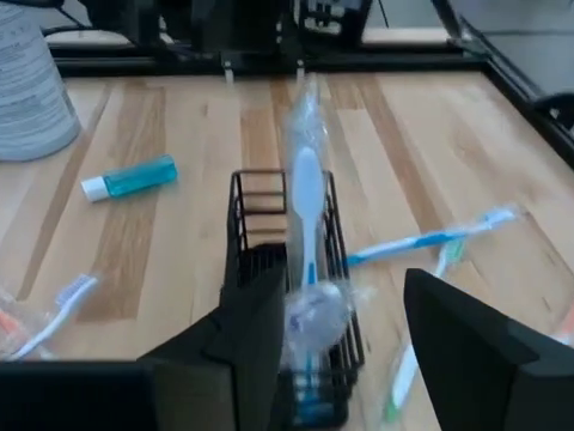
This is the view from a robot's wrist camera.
Find the distance between point (478, 413) and the camera. I need it in centimeters. Format: JSON
Answer: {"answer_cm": 6.6}
So how far away from us is point (477, 247) in this picture (centimeters)? Format: JSON
Answer: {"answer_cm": 37.1}
Guess how far point (417, 275) is from the lens. I need it in centimeters. Format: JSON
Answer: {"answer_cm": 9.6}
Camera distance of point (505, 41) (centimeters)? Format: JSON
Answer: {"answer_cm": 285.2}
Determine whether point (468, 283) is positioned farther from the camera than point (500, 337). Format: JSON
Answer: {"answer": true}
